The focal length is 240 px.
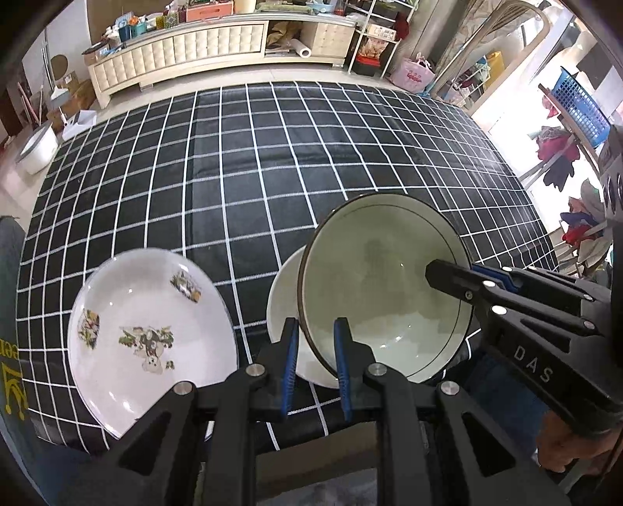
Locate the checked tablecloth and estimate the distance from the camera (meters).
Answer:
[241, 187], 0.259 meters

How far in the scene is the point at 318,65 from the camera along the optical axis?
47.75 inches

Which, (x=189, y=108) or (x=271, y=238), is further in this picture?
(x=189, y=108)

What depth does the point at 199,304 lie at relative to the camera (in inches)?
6.94

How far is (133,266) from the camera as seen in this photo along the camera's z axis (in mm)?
165

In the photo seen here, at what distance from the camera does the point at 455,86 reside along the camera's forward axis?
134.2 cm

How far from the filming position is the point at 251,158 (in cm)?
27.8

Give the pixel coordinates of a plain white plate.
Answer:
(286, 311)

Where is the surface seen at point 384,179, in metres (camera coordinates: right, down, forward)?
(0.098, -0.113, 0.309)

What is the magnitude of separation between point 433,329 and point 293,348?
0.083 meters

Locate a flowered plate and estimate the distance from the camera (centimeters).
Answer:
(152, 339), 16.1 centimeters

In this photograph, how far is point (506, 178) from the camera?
426 mm

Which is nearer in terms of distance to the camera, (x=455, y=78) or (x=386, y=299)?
(x=386, y=299)

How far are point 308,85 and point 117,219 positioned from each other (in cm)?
40.6

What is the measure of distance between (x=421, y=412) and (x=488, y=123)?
6.704 ft

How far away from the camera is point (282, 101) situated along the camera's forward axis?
0.341m

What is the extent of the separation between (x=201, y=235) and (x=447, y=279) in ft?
0.735

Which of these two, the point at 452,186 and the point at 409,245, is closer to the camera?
the point at 409,245

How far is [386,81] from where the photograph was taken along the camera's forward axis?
131.9 centimetres

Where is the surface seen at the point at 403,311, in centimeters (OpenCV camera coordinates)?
(5.4, 3.1, 13.6)
